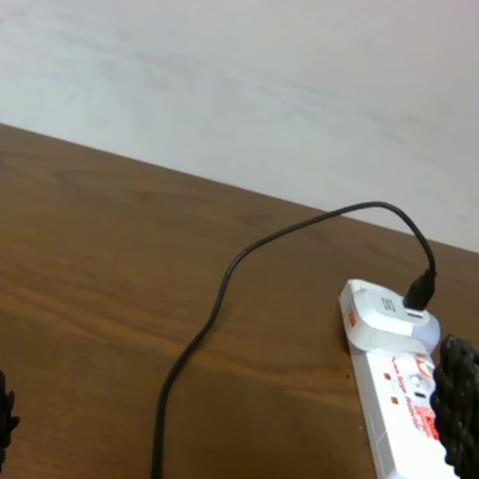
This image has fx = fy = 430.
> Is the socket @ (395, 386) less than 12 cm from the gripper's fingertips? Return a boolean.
false
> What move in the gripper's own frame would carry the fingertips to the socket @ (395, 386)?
right 13.0 cm, down 15.2 cm and forward 16.3 cm
